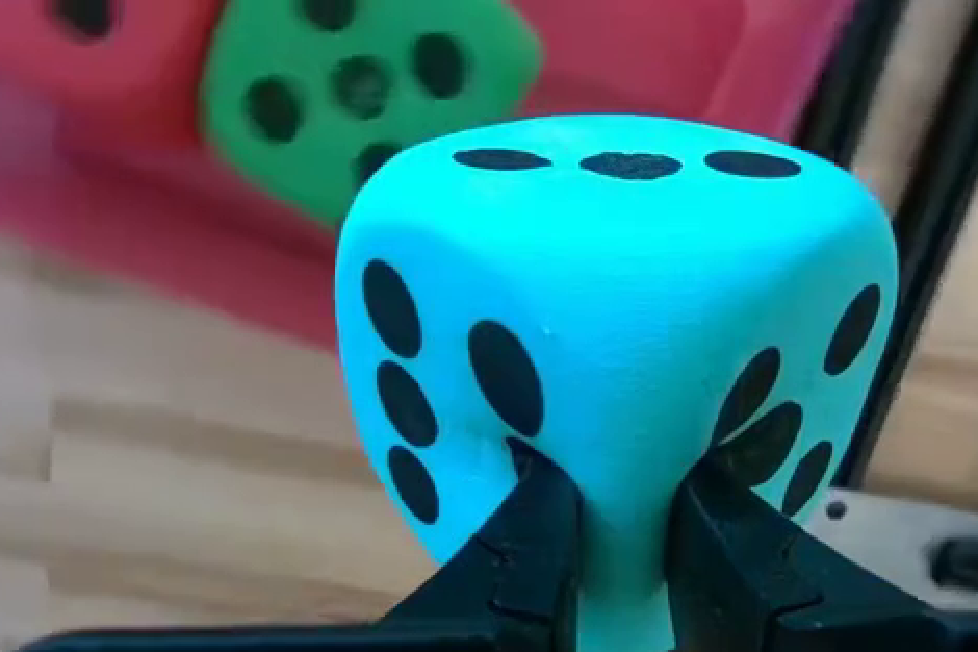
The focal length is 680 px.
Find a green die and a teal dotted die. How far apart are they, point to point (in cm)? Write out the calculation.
Green die: pixel (344, 80), depth ≈ 18.7 cm
Teal dotted die: pixel (616, 273), depth ≈ 8.6 cm
Offset in the image plane ≈ 9.6 cm
Depth offset = 18.7 − 8.6 = 10.1 cm
Straight-line distance = √(offset in the image plane² + depth offset²) = √(9.6² + 10.1²) = 13.9 cm
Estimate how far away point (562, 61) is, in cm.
26.2
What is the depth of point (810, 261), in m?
0.10
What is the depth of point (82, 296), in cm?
27.7
